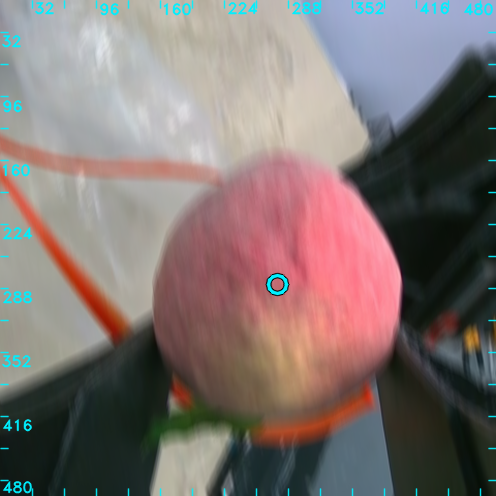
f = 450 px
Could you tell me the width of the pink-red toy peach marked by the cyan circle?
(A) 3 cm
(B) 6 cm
B
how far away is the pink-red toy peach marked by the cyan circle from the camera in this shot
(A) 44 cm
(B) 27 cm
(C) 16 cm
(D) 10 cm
D
